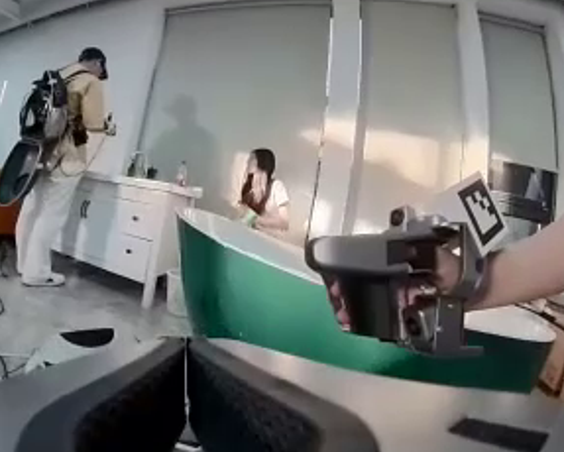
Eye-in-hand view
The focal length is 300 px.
Query: Is it the case that the spot at (407, 132) lies farther from the camera than the spot at (211, 297)? Return JSON.
Result: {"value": true}
Query: What's the depth to the spot at (124, 144), in m? Return JSON.
Result: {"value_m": 2.28}
Query: What's the distance from my viewpoint to the spot at (205, 236), in m? Return JSON.
Result: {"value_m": 0.71}
Query: how far away is the spot at (124, 144) from the spot at (211, 297)
Give it in m. Return JSON.
Result: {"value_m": 2.17}
Query: What is the direct line distance between the spot at (280, 225) and the spot at (205, 236), in m? Return JSON.
Result: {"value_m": 1.36}
Query: Estimate how far from the lens the spot at (280, 225) is. Give it in m. Return JSON.
Result: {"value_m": 2.05}
